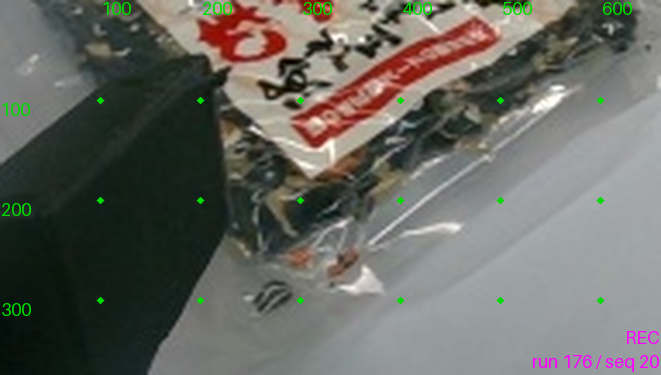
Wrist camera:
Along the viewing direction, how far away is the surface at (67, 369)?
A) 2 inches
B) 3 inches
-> B
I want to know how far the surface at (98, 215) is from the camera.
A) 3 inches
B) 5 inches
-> A
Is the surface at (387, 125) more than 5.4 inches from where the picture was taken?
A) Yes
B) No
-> A
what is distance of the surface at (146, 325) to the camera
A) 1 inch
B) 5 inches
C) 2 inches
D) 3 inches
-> D
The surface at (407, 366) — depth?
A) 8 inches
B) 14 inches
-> A
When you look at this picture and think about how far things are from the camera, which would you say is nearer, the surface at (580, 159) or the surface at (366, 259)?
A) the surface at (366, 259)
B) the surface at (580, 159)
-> A
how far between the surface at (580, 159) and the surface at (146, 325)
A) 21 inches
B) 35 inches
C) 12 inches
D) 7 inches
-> D
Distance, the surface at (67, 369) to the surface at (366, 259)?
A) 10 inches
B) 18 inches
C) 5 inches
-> C
